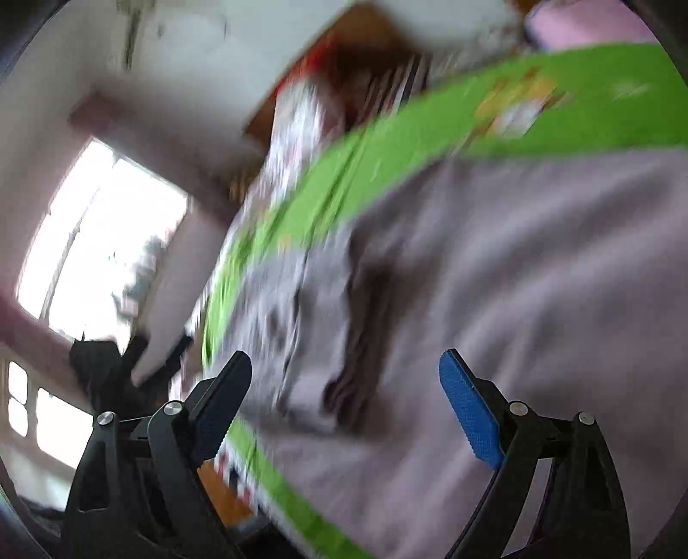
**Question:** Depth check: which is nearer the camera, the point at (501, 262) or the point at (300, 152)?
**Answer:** point at (501, 262)

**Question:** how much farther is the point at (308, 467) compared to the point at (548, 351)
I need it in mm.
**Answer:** 87

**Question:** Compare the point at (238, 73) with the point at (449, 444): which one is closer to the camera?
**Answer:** point at (449, 444)

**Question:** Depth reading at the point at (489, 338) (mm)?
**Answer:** 131

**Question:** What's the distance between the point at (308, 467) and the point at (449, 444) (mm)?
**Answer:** 132

